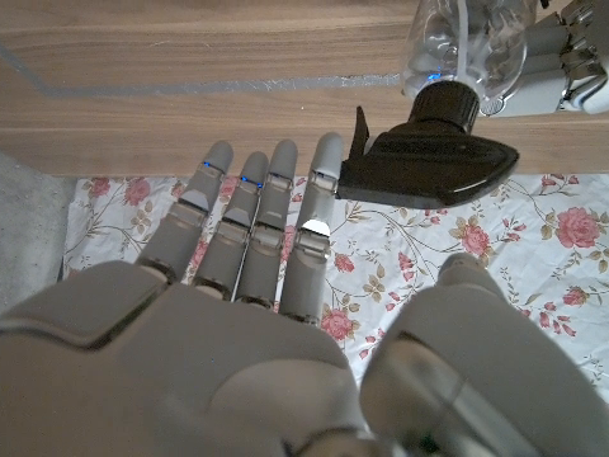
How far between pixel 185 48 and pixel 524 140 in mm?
556

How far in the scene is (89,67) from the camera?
1.114 feet

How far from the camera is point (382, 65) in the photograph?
1.188 feet

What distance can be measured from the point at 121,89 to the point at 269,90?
8.09 inches

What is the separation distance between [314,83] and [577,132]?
454mm

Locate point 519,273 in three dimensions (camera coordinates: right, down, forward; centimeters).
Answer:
(43.0, 8.6, 61.0)

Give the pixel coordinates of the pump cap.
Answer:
(426, 160)

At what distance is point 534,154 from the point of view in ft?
1.884

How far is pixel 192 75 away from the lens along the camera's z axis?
1.181 feet

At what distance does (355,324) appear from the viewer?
0.579 meters

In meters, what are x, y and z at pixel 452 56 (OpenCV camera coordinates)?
(0.093, -0.101, 0.193)

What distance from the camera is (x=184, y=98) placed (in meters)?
0.397

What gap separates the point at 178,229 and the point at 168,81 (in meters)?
0.342

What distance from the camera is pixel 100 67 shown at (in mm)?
341

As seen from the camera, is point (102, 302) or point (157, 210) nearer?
point (102, 302)

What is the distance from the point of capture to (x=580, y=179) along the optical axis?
657 mm

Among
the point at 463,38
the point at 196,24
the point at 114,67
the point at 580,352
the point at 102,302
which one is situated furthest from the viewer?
the point at 580,352

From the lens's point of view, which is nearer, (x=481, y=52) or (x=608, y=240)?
(x=481, y=52)
